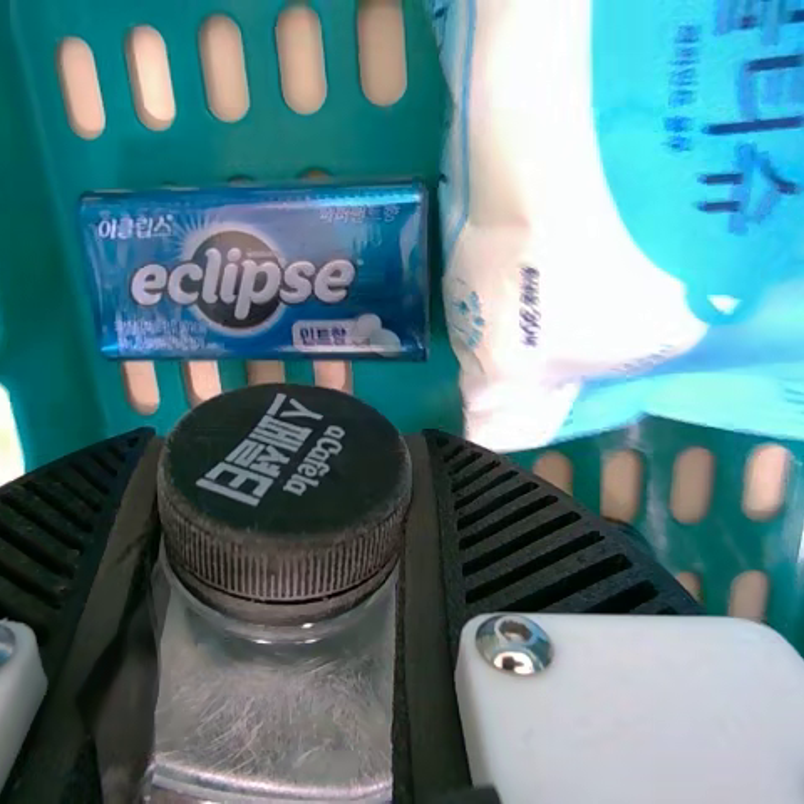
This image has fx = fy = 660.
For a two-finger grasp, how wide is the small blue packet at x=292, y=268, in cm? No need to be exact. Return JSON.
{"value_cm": 4}

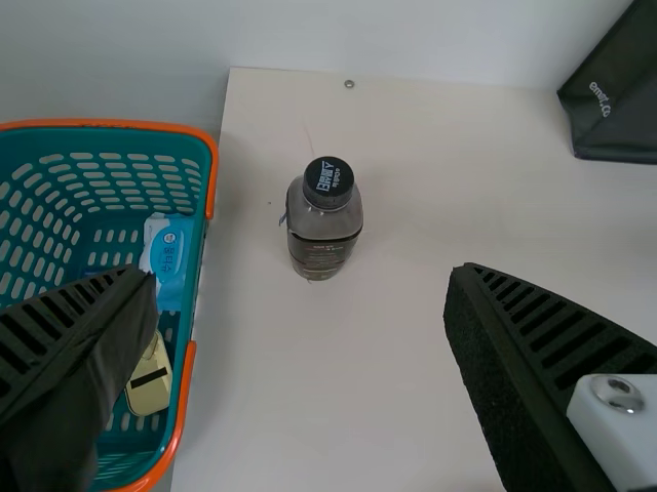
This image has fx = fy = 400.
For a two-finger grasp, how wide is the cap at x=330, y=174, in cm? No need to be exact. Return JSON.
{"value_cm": 4}

